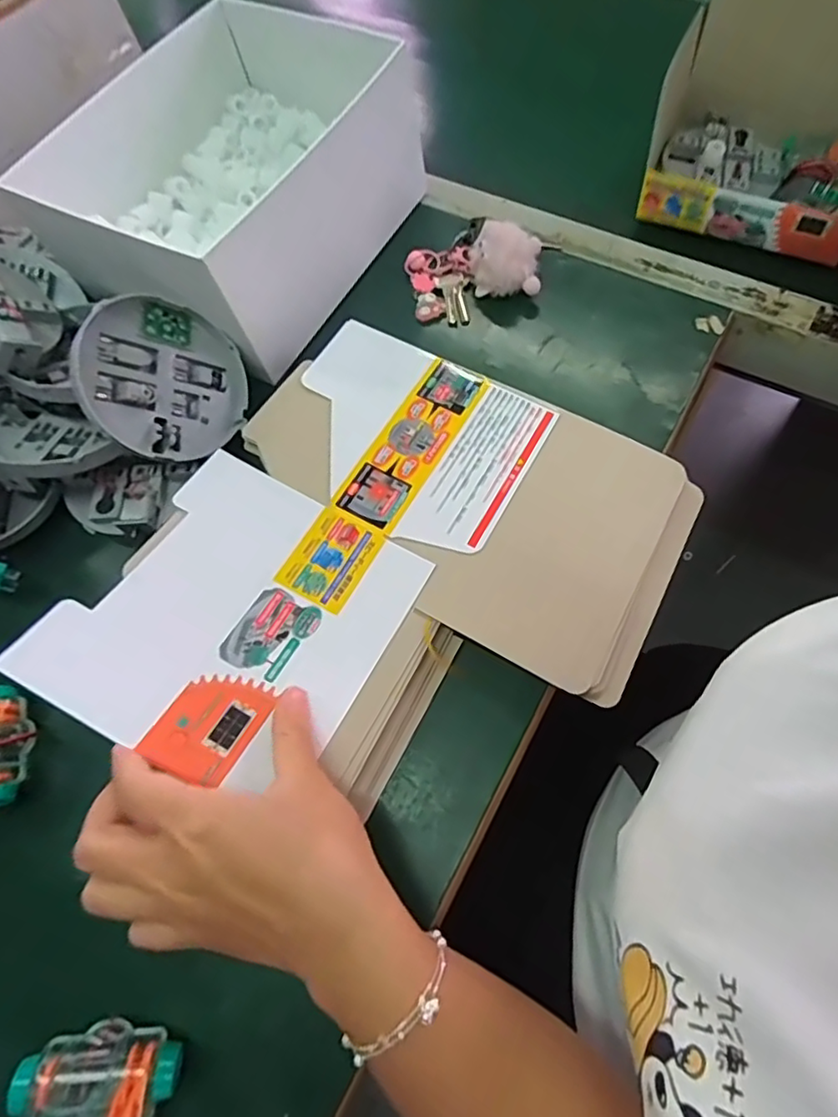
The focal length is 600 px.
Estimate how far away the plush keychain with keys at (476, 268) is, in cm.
48.6
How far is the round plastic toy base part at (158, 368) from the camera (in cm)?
39.9
